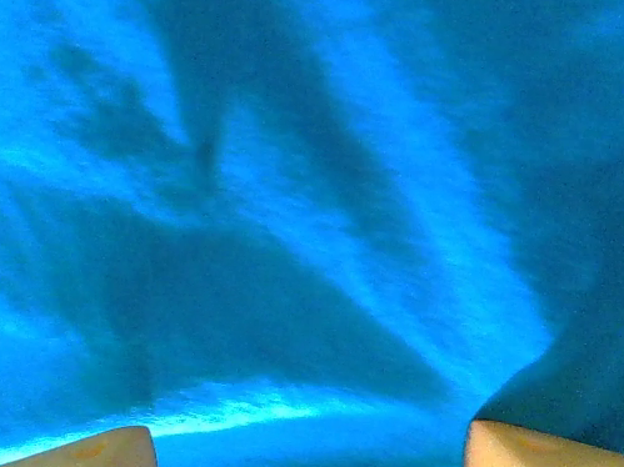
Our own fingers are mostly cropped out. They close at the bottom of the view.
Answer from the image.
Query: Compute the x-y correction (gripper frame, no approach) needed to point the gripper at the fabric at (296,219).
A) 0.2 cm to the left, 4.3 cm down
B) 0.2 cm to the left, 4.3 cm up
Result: B
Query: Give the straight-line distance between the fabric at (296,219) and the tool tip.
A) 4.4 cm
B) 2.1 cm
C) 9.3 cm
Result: A
